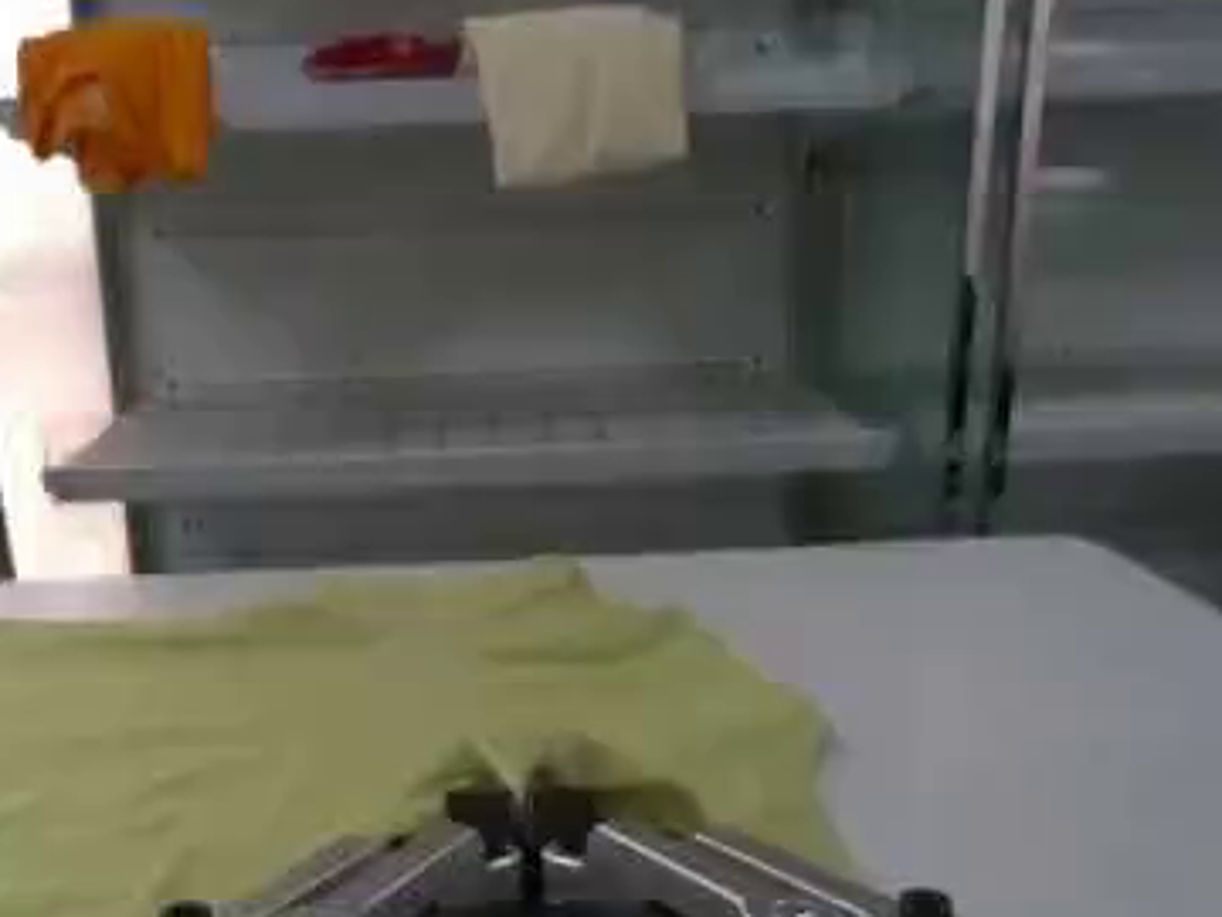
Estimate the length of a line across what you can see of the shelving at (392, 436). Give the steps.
Physical size ≈ 86.1 cm
Opposite edges: (88, 448), (858, 418)
Size in the image = √((858 - 88)² + (448 - 418)²) = 771 px
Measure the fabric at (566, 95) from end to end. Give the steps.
Physical size ≈ 19.0 cm
Opposite edges: (487, 104), (683, 84)
Size in the image = √((683 - 487)² + (104 - 84)²) = 197 px
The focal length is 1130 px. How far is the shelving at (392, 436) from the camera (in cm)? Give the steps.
Depth = focal length × physical size / size in the image = 1130 × 86.1 / 771 = 126.2 cm
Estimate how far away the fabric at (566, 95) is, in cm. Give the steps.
Depth = focal length × physical size / size in the image = 1130 × 19.0 / 197 = 109.0 cm
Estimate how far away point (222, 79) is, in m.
1.112
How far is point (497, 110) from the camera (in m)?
1.083
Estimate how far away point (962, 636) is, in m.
0.524
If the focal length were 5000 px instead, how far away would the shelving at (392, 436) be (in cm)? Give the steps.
Depth = focal length × physical size / size in the image = 5000 × 86.1 / 771 = 558.4 cm
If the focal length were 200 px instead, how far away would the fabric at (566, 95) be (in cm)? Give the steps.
Depth = focal length × physical size / size in the image = 200 × 19.0 / 197 = 19.3 cm
